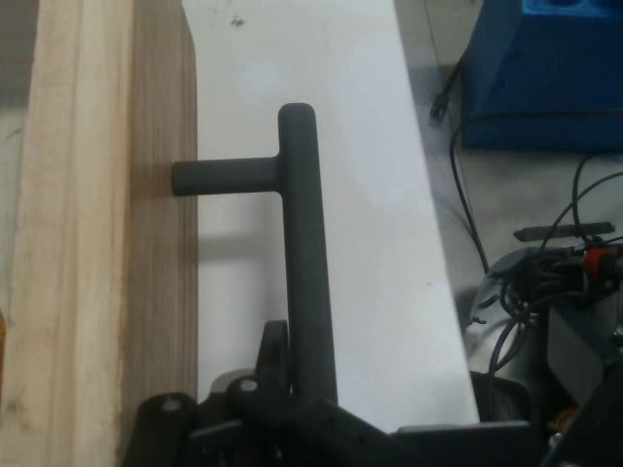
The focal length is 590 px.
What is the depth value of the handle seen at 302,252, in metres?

approximately 0.194 m

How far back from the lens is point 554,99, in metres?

approximately 0.904 m

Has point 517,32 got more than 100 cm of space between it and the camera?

no

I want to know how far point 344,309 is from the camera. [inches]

approximately 10.7 in

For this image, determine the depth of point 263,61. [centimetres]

approximately 31.9 cm

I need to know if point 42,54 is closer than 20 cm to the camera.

yes

